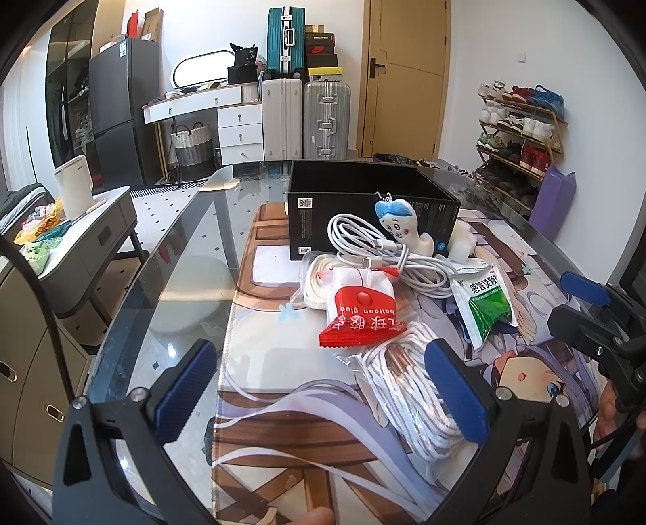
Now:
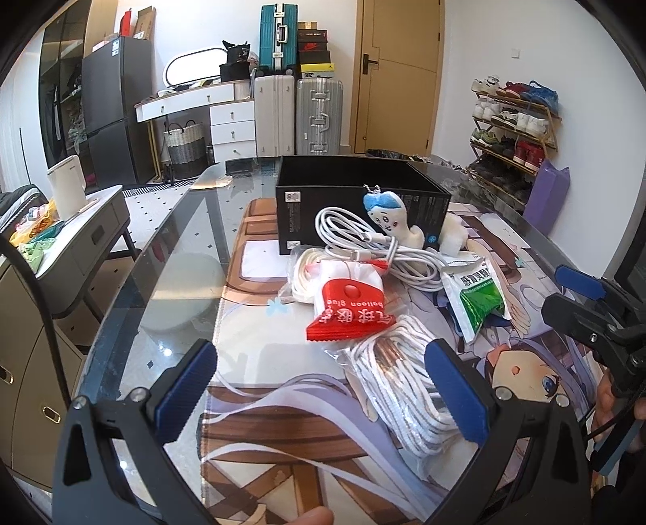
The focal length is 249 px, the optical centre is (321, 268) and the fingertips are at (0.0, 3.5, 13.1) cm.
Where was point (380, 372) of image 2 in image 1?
[391, 378]
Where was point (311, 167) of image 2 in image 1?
[322, 173]
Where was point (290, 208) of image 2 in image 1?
[302, 215]
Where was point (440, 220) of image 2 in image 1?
[449, 227]
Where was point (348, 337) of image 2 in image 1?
[360, 343]
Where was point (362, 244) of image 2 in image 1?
[374, 252]
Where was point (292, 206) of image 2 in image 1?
[304, 212]
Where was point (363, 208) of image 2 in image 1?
[375, 215]
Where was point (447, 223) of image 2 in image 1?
[456, 229]
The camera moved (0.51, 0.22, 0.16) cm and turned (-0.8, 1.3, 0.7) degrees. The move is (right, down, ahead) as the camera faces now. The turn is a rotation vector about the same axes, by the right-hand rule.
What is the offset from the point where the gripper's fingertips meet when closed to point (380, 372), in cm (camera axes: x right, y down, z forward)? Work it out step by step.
In image 1: (391, 378)
Lens distortion: too large to triangulate
Depth ≈ 13.5 cm
Right of the camera ≈ 3.5 cm
Down from the camera ≈ 6.1 cm
Offset = (right, down, depth) - fingertips = (3.5, 6.1, 13.5) - (0.0, 3.5, 13.1) = (3.5, 2.6, 0.4) cm
Between the fingers? no
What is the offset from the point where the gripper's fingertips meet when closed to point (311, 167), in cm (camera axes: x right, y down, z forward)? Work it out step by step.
In image 1: (322, 173)
Lens distortion: small
Without the rotation = (322, 173) rotated by (0.8, -1.3, -0.7) degrees = (315, 169)
Shift in x = 315 - 311 = 4 px, too small to triangulate
Depth ≈ 30.5 cm
Right of the camera ≈ -1.4 cm
Down from the camera ≈ -13.1 cm
Offset = (right, down, depth) - fingertips = (-1.4, -13.1, 30.5) - (0.0, 3.5, 13.1) = (-1.4, -16.6, 17.4) cm
Between the fingers? no
